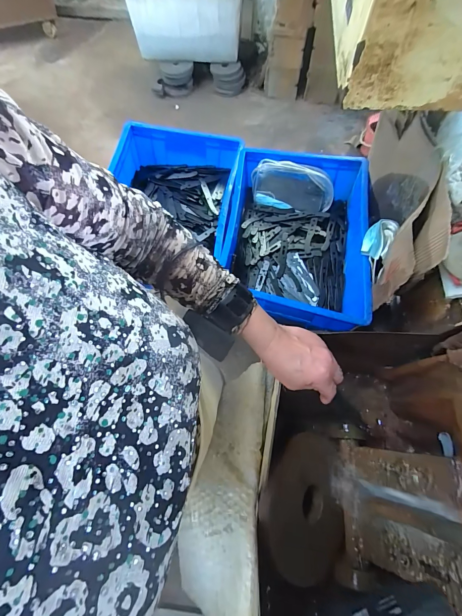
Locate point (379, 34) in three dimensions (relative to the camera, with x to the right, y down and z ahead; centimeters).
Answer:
(14.8, -27.3, 29.0)

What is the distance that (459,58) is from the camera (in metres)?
0.304

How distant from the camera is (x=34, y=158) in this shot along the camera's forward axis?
7.15 inches

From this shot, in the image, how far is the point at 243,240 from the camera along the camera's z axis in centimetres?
69.9

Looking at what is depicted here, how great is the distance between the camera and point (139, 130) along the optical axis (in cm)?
73.1

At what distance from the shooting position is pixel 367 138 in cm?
181.7

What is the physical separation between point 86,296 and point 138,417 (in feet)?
0.267

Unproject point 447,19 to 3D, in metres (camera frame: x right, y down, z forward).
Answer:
(0.207, -0.276, 0.278)

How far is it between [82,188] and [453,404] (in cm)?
47.4

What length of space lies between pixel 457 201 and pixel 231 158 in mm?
560

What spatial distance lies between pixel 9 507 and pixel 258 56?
105.97 inches

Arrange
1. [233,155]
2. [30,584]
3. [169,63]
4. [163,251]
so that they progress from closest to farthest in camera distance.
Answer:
[30,584]
[163,251]
[233,155]
[169,63]

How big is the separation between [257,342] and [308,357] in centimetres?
6.8

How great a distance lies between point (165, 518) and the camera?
18.1 centimetres

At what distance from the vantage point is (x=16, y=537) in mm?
131

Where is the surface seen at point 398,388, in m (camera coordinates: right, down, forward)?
(0.305, 0.147, 0.528)

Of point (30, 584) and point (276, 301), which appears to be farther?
point (276, 301)

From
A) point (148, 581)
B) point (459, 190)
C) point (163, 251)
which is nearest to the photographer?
point (148, 581)

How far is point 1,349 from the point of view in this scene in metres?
0.137

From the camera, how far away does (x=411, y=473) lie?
0.402 meters

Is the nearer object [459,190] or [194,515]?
[459,190]

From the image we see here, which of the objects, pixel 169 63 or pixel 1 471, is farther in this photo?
pixel 169 63

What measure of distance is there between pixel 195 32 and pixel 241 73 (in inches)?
14.11
